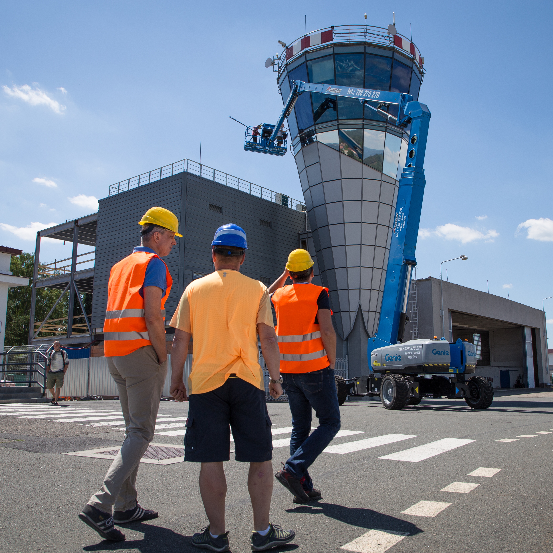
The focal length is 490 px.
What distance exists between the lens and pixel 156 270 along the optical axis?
333 centimetres

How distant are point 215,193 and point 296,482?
75.6 ft

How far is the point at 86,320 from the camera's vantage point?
26719mm

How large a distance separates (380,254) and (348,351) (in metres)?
5.53

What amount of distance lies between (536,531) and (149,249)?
3.16 m

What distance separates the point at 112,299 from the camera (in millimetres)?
3441

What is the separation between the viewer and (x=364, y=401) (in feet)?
70.1

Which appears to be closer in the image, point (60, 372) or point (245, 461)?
point (245, 461)

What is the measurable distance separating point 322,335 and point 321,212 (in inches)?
907

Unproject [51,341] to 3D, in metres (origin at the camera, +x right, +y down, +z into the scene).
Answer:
(-13.95, 4.03, 30.25)

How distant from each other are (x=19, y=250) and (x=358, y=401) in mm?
21409

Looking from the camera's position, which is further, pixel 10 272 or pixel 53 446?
pixel 10 272

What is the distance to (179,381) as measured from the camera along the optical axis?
3033 millimetres

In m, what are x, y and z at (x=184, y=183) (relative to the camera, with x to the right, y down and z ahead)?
(-4.57, -4.58, 24.17)

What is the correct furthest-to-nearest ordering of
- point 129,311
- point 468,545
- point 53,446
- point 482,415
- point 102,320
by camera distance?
point 102,320, point 482,415, point 53,446, point 129,311, point 468,545

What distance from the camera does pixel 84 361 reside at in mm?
20328

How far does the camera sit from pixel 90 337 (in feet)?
89.5

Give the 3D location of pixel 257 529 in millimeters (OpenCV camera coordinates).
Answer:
(-109, 1412, 2725)

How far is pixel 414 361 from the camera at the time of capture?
1402 cm

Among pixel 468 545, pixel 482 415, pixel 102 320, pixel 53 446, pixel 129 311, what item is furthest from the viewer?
pixel 102 320

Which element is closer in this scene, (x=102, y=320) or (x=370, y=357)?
(x=370, y=357)

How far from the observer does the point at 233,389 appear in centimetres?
281

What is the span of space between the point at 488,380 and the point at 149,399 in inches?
519
